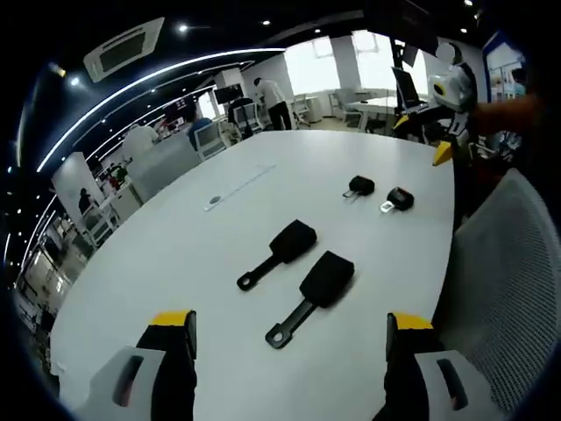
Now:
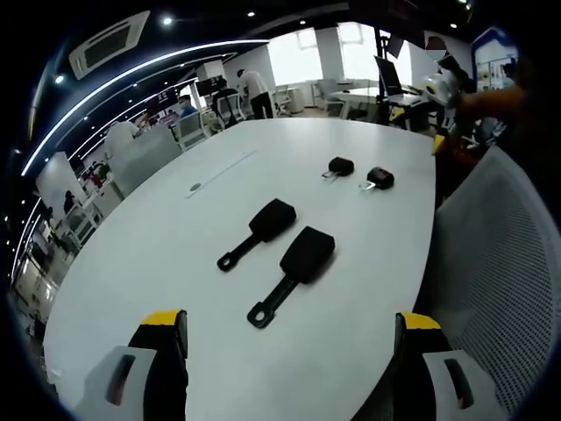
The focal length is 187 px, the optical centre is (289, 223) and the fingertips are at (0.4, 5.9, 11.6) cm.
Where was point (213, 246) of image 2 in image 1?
[232, 263]
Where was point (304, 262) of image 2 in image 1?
[324, 286]
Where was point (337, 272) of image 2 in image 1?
[356, 296]
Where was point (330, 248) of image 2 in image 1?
[350, 273]
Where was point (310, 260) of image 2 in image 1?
[330, 284]
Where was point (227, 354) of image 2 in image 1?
[244, 372]
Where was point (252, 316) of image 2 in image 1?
[270, 336]
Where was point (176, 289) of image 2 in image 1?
[193, 302]
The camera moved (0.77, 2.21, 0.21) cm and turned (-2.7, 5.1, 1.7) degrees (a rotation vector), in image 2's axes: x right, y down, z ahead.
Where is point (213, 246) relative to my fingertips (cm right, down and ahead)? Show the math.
Same point in image 1: (232, 263)
Lens distortion: too large to triangulate
Depth by eye ≈ 32.7 cm
Right of the camera ≈ -14.2 cm
Down from the camera ≈ 4.3 cm
From the fingertips = (right, down, depth) − fingertips = (-14.2, 4.3, 32.7) − (0.4, 5.9, 11.6) = (-14.6, -1.6, 21.1) cm
Would the fingertips close on that exact spot? no
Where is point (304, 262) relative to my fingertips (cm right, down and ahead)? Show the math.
Same point in image 1: (324, 286)
Lens distortion: too large to triangulate
Depth by eye ≈ 24.0 cm
Right of the camera = (x − centre x) × depth / focal length = (304 − 289) × 24.0 / 187 = 1.9 cm
Down from the camera = (y − centre y) × depth / focal length = (262 − 223) × 24.0 / 187 = 5.0 cm
From the fingertips = (right, down, depth) − fingertips = (1.9, 5.0, 24.0) − (0.4, 5.9, 11.6) = (1.5, -0.9, 12.4) cm
Would the fingertips close on that exact spot? no
